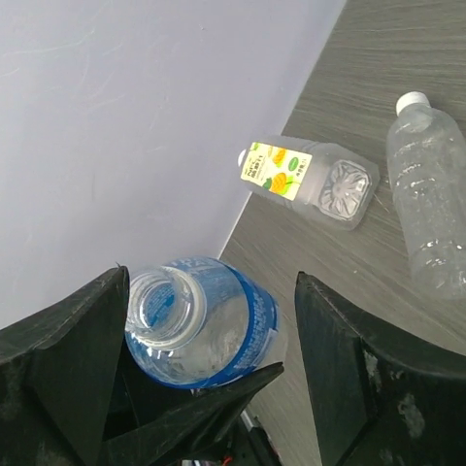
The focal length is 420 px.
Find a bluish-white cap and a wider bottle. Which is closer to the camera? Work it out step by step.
Bluish-white cap: at (414, 97), depth ≈ 40.4 cm
Wider bottle: at (202, 337), depth ≈ 18.1 cm
Comparison: 18.1 < 40.4
Closer: wider bottle
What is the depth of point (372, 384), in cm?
7.3
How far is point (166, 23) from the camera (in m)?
0.606
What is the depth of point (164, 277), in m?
0.186
